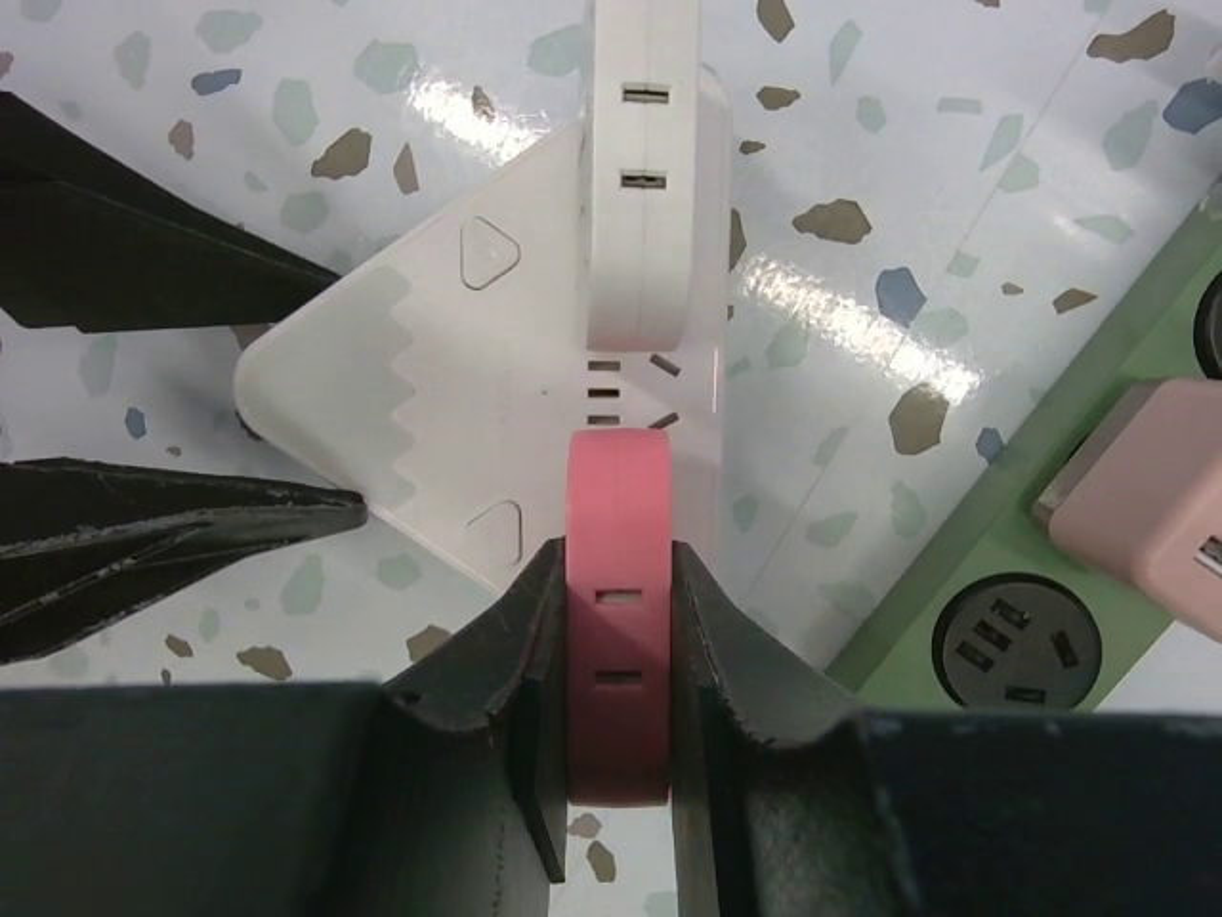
The pink plug is roughly 1.4 cm across.
A straight line from the green power strip at (993, 574) to the pale pink adapter at (1146, 497) would be 4.8 cm long.
The camera depth at the green power strip is 17.4 cm.
The pale pink adapter lies at roughly 13.0 cm from the camera.
Judging from the image, the pink plug is about 5.8 cm long.
